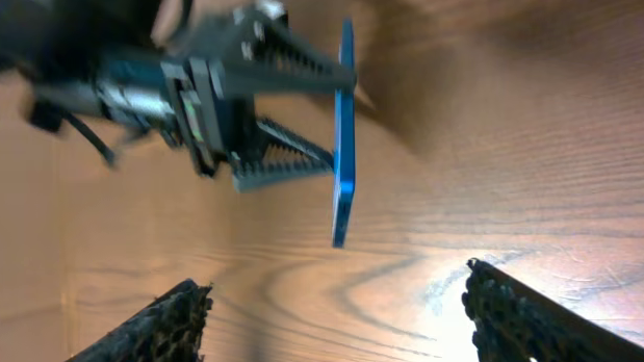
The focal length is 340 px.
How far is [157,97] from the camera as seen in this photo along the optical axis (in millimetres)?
204

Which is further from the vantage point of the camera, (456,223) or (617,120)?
(456,223)

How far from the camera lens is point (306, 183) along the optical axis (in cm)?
37.2

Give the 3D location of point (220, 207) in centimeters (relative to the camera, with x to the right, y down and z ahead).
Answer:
(-13.6, 3.6, 45.3)

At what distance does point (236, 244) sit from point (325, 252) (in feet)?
0.453

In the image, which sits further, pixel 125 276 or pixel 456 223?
pixel 125 276

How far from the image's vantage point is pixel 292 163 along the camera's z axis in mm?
255

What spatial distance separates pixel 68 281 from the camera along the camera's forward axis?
745 mm

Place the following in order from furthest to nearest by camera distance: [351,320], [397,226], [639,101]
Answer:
[351,320] → [397,226] → [639,101]

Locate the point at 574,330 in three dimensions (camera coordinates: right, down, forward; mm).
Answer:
(47, 28, 62)

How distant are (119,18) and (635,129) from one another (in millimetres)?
347

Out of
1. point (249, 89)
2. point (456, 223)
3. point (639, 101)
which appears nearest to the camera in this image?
point (249, 89)

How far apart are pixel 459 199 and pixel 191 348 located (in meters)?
0.247

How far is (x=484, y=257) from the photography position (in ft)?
0.893

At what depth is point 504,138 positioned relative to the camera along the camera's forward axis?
263mm

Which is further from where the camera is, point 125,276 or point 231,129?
point 125,276

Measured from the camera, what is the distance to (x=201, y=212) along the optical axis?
0.476 metres

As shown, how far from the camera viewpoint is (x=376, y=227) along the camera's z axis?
0.326 m

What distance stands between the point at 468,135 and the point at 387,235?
11.5cm

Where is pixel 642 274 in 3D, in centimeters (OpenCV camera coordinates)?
(20.9, 6.1, 21.9)

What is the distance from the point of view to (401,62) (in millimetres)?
308

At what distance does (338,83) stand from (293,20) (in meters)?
0.228

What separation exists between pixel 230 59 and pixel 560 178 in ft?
0.784
